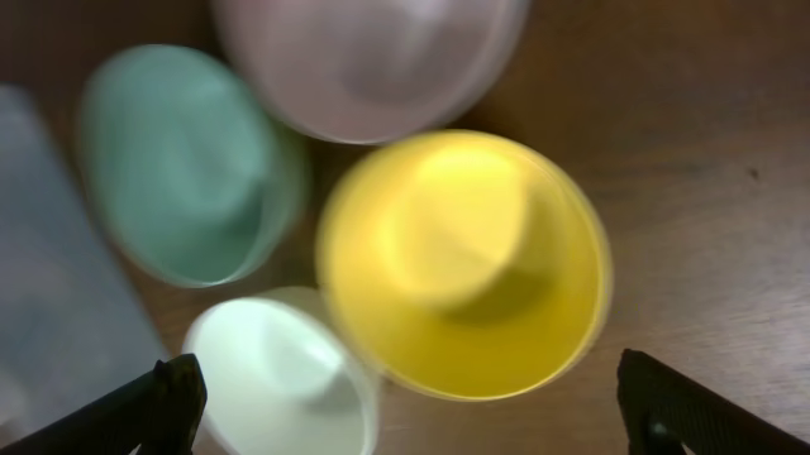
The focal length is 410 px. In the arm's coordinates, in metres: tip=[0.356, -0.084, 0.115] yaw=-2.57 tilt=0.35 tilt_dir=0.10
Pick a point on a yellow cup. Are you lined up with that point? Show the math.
Yellow cup: pixel (465, 269)
Spot straight below the gripper: (477, 232)
Gap right in the picture ≈ -0.005 m
Gap up in the picture ≈ -0.021 m
Picture right, in the arm's axes = (cos(yaw), sin(yaw)) = (cos(-2.57), sin(-2.57)) = (-0.841, -0.541)
Picture up, in the arm's axes = (-sin(yaw), cos(yaw)) = (0.541, -0.841)
Move = gap right × picture right + gap up × picture up = -0.005 × (-0.841, -0.541) + (-0.021) × (0.541, -0.841) = (-0.007, 0.020) m
Goal = tip + move = (0.356, -0.084) + (-0.007, 0.020) = (0.349, -0.064) m
Length of the move = √((-0.007)² + 0.020²) = 0.021 m
Lined up (within 0.02 m)? 0.021 ≥ 0.02, so no
